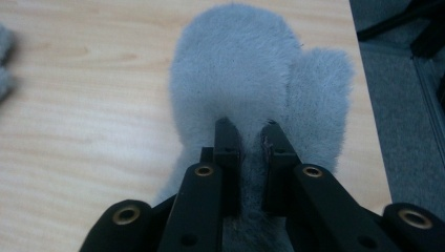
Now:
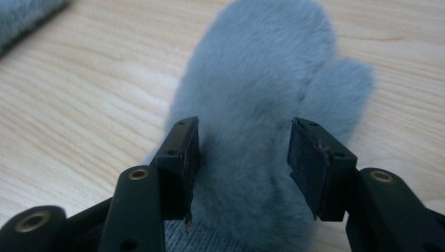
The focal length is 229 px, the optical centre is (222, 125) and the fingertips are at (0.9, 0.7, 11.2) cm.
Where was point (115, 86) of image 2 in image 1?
[89, 170]
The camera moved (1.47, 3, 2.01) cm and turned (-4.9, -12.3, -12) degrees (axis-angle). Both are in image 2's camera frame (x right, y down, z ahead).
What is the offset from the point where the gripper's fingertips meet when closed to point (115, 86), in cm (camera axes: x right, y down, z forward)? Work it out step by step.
Same point in image 1: (89, 170)
Lens distortion: small
Corrected for the turn = (89, 170) rotated by (4.9, 12.3, 12) degrees = (145, 126)
Shift in y = 126 - 86 = 40 px
Pixels from centre = 126 - 125 = 1 px
Depth = (focal length × move down - pixels from centre × move ahead) / shift = (229 × 3 - 1 × 2.01) / 40 = (687 - 2.01) / 40 = 684.99 / 40 = 17.1 cm
Right of the camera = (x - centre x) × depth / focal length = (115 - 222) × 17.1 / 229 = -8.0 cm
Down from the camera = (y - centre y) × depth / focal length = (86 - 125) × 17.1 / 229 = -2.9 cm
Offset = (right, down, depth) - fingertips = (-8.0, -2.9, 17.1) - (0.9, 0.7, 11.2) = (-8.9, -3.6, 5.9) cm
If I closed now, would that point be between the fingertips? no
